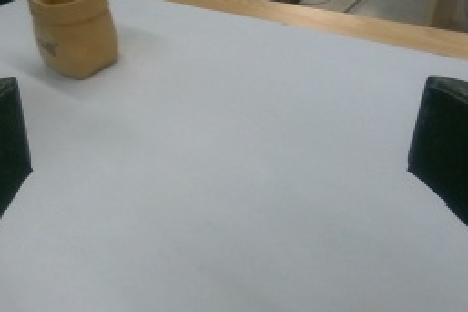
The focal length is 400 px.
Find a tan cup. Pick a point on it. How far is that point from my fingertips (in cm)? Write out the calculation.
Where the fingertips would meet: at (222, 125), depth ≈ 11.2 cm
Tan cup: at (73, 30), depth ≈ 35.5 cm
Forward = object depth - fingertip depth = 35.5 - 11.2 = 24.3 cm
Right of the fingertips ≈ -11.4 cm
Down from the fingertips ≈ -7.1 cm
Distance = √(forward² + right² + down²) = √(24.3² + (-11.4)² + (-7.1)²) = 27.8 cm
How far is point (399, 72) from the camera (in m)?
0.339
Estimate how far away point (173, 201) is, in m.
0.248
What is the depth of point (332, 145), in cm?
27.4
